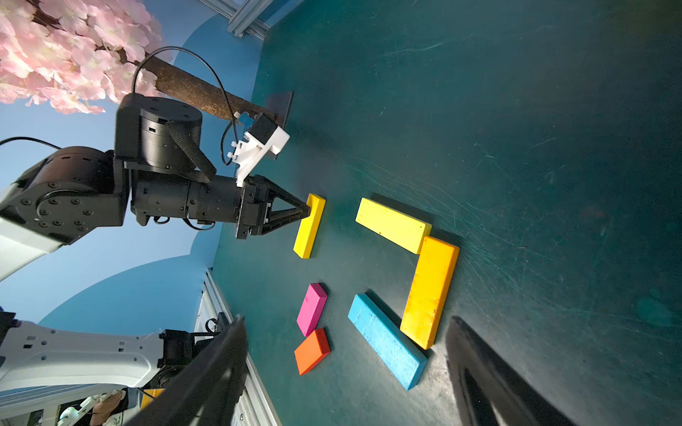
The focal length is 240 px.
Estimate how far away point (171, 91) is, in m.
0.438
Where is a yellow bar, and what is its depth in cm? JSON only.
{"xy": [439, 255], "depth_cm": 21.1}
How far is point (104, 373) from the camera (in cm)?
39.0
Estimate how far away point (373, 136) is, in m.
0.310
